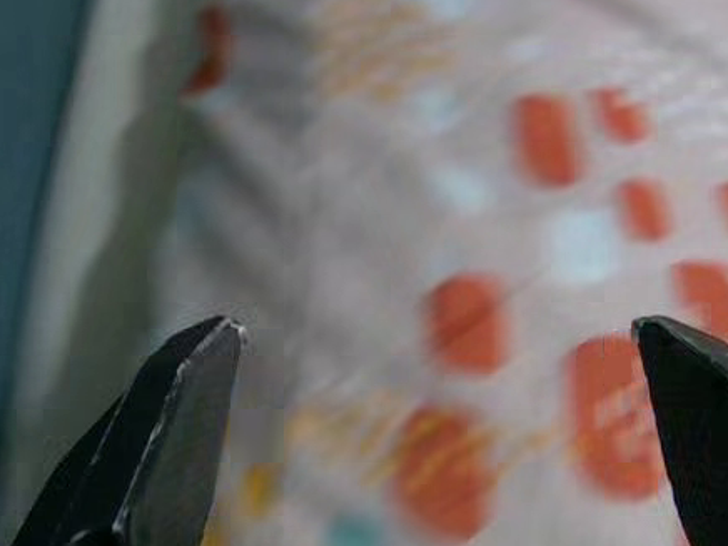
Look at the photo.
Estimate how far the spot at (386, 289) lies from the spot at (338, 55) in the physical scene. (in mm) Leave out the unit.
86

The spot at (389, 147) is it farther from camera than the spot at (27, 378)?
No

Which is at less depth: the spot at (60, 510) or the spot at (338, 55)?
spot at (60, 510)

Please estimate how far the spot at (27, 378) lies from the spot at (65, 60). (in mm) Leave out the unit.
132

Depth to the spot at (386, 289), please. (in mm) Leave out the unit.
202

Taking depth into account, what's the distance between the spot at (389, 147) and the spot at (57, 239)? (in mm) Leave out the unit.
144

